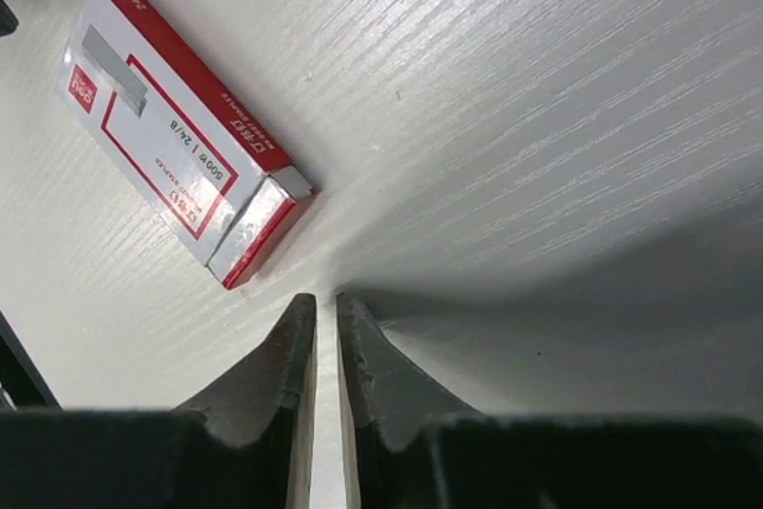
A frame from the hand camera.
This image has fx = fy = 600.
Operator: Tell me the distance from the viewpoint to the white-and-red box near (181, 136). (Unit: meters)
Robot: 0.149 m
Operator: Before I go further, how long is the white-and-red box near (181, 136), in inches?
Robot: 3.1 in
